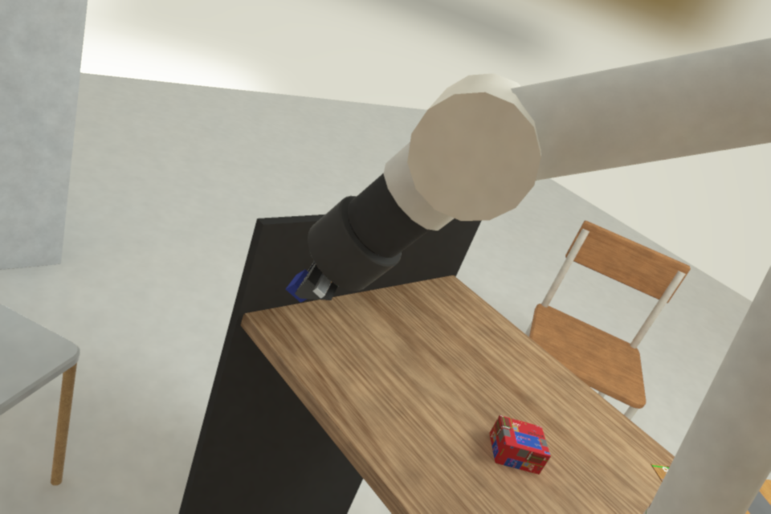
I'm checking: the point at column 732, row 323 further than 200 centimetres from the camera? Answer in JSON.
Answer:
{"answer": true}
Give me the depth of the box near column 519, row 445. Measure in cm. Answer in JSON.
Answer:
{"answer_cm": 93}
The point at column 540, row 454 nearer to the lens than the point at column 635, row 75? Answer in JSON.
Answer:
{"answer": false}
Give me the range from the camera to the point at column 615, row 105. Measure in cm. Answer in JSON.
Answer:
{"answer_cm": 42}
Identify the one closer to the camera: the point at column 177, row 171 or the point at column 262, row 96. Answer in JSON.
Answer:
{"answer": "point at column 177, row 171"}
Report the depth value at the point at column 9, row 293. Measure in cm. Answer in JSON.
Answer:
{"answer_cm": 219}
